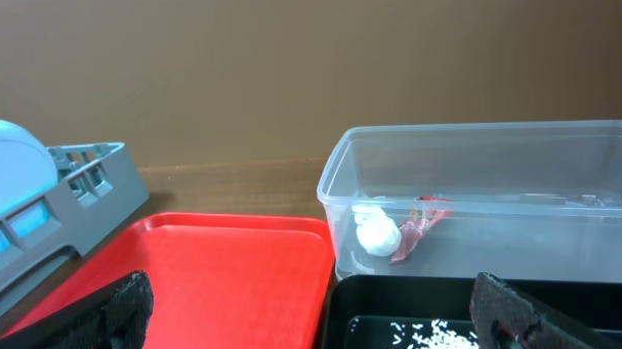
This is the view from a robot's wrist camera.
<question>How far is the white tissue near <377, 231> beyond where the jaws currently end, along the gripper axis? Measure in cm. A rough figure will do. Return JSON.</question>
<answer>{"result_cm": 18}</answer>
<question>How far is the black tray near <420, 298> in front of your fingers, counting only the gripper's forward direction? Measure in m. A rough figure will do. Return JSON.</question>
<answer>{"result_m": 0.14}</answer>
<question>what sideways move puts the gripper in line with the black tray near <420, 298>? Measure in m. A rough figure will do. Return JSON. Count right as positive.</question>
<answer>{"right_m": 0.09}</answer>
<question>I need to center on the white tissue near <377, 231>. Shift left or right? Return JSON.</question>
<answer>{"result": "right"}</answer>
